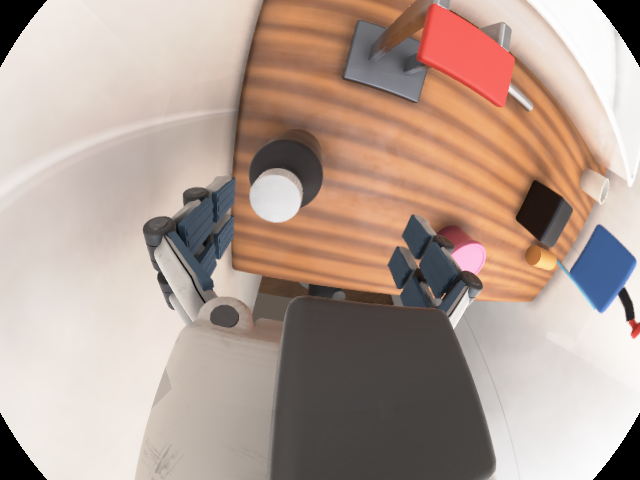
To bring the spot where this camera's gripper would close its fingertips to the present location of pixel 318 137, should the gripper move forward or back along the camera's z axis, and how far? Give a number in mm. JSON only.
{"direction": "forward", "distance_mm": 120}

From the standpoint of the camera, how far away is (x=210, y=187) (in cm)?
10.9

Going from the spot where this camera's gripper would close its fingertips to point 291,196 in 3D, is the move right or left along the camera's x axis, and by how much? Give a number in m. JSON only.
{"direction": "left", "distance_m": 0.020}

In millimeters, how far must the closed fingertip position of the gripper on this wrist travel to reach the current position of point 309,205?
183

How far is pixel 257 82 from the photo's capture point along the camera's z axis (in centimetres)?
22.4

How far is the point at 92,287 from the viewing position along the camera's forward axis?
2.86 inches

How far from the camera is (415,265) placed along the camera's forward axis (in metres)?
0.14

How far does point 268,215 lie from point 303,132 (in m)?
0.14

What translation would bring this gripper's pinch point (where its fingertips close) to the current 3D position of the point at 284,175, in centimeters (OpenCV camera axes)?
(-2.4, -3.3, -0.8)

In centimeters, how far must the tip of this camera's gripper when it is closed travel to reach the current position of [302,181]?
4.8

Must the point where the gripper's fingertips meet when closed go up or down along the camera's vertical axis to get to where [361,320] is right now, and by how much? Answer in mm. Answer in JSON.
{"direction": "down", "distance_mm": 23}

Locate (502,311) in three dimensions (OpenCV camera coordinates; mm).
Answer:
(772, 303, 666)

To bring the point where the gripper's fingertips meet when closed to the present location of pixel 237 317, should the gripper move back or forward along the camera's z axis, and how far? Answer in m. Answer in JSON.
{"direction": "back", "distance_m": 0.099}

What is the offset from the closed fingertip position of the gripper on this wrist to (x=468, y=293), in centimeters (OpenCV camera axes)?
(7.2, 3.6, -6.2)

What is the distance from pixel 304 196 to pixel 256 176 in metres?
0.05

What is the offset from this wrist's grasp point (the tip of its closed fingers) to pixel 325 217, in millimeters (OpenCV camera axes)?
(8, -25, 189)

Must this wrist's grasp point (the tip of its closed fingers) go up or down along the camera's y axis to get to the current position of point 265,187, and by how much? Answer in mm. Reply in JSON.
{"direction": "up", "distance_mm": 26}

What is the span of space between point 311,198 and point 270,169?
0.185 feet

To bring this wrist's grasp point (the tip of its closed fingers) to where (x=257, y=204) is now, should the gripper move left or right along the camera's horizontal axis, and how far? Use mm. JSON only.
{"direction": "left", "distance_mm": 45}

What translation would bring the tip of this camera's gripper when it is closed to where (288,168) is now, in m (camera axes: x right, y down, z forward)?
(-0.025, -0.046, 0.016)
